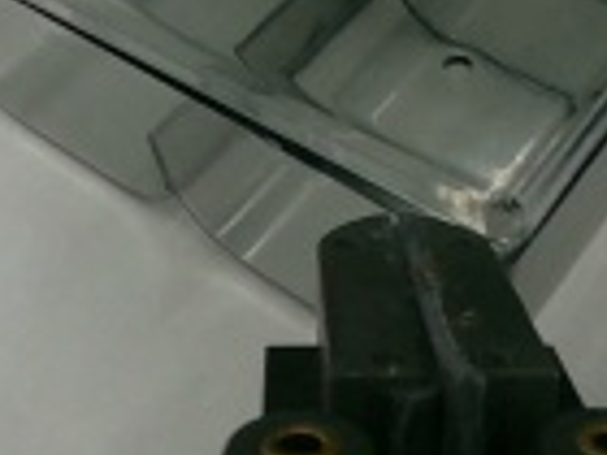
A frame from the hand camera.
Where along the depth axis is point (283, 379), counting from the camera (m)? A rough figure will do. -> 0.09
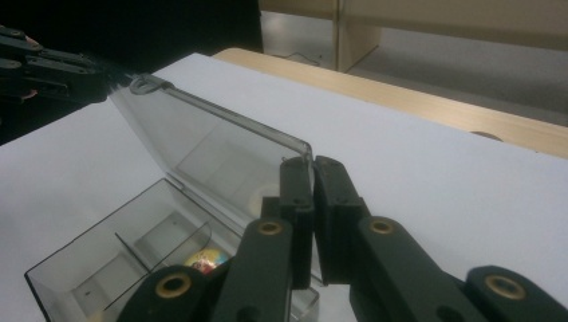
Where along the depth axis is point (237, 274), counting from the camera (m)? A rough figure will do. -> 0.05
